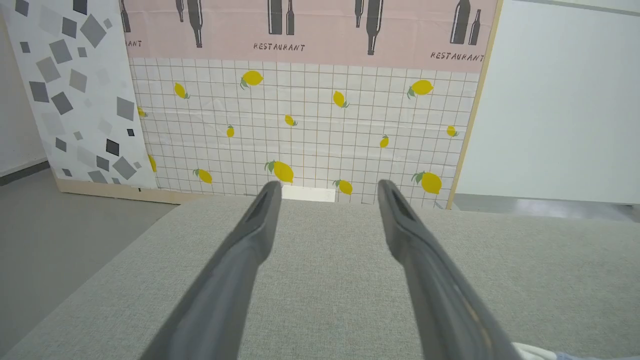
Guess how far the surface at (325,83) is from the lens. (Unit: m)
0.858 m
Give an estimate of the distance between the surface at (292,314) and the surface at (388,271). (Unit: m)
0.131 m
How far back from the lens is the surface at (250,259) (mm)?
78 mm
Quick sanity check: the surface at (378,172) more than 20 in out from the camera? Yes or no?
yes
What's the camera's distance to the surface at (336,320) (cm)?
24.9 cm
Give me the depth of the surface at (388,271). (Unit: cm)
30.9 cm
